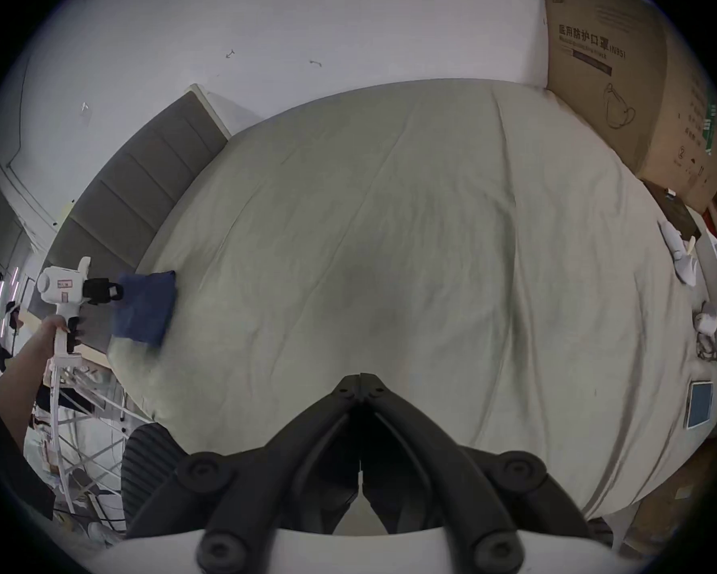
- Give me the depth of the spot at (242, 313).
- 11.8 inches
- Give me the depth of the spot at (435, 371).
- 7.9 inches
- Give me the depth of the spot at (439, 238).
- 10.5 inches
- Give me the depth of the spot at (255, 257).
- 13.6 inches
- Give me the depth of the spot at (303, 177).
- 16.5 inches
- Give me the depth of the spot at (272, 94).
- 28.7 inches
